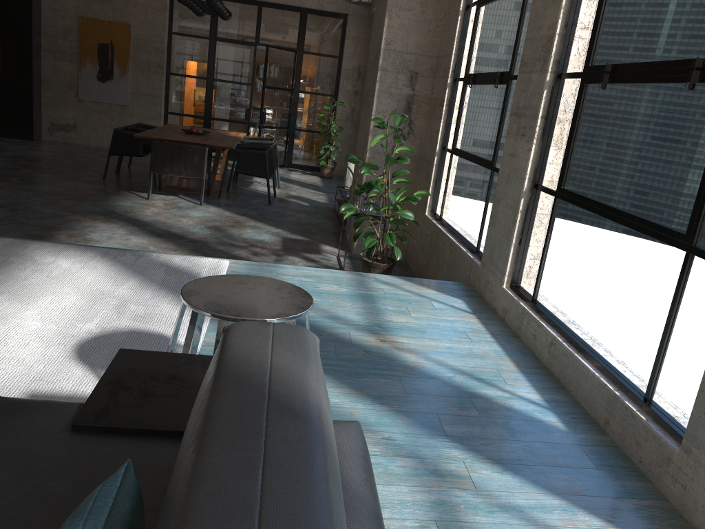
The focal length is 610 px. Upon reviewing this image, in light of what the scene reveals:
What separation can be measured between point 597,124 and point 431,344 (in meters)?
1.36

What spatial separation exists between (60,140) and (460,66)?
931 centimetres

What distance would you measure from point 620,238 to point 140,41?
11.1 m

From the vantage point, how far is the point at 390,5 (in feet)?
19.3

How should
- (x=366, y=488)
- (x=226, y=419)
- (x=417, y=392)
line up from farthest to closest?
(x=417, y=392) → (x=366, y=488) → (x=226, y=419)

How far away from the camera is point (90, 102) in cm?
1177

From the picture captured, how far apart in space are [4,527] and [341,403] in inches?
58.8

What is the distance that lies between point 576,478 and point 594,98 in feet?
6.04

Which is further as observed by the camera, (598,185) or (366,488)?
(598,185)

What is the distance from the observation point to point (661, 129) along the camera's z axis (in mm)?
2456

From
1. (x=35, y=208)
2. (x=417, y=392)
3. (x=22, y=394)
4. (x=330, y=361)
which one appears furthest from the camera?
(x=35, y=208)

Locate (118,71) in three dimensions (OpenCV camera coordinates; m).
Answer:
(-4.45, -3.68, 11.64)

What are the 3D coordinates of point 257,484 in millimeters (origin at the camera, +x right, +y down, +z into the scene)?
(-122, 280, 778)

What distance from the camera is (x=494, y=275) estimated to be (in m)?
3.92

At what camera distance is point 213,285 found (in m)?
2.13

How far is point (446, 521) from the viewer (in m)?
1.82

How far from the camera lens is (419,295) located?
395cm

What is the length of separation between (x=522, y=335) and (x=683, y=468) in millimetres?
1413

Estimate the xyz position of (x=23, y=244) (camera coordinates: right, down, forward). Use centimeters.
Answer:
(-206, -12, 383)

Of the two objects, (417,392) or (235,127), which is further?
(235,127)

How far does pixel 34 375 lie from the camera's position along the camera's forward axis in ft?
7.58

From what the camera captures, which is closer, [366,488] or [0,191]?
[366,488]

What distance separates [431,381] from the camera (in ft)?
8.97
